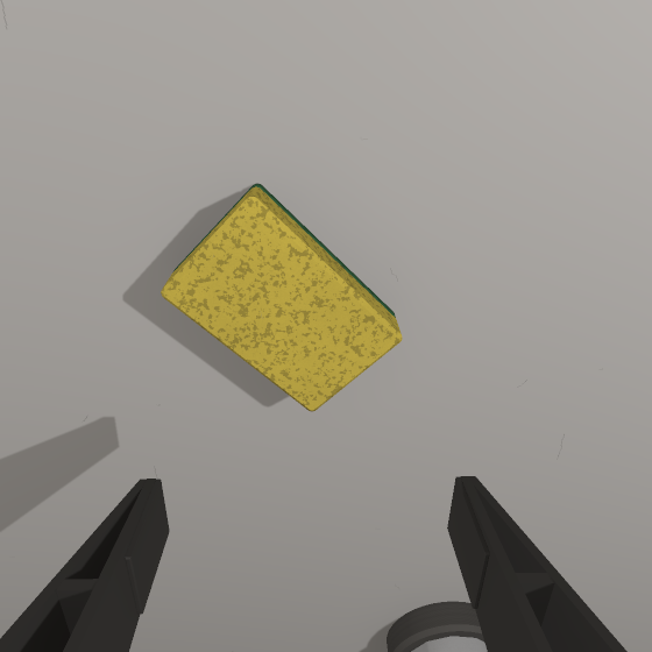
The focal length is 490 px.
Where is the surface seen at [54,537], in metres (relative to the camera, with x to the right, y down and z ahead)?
(-0.177, 0.138, 0.320)

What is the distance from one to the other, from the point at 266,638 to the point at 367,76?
0.395 meters

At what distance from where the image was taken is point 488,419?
0.933 feet

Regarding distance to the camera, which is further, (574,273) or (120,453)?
(120,453)

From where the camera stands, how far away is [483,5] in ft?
0.614

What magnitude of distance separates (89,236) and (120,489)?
16.1 centimetres

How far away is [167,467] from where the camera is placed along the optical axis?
0.294 meters

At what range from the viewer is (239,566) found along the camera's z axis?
1.115 ft

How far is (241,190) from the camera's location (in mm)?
218

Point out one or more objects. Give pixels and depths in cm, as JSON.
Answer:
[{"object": "sponge", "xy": [282, 300], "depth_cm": 21.5}]

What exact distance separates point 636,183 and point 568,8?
81 millimetres

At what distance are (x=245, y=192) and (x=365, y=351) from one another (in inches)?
3.53

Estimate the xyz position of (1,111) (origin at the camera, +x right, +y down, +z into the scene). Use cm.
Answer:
(-13.1, -8.7, 19.9)

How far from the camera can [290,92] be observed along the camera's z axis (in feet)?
0.655

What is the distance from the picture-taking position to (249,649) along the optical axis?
388mm

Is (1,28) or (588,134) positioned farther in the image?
(588,134)

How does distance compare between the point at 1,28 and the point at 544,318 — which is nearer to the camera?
the point at 1,28

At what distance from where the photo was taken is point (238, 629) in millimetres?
375
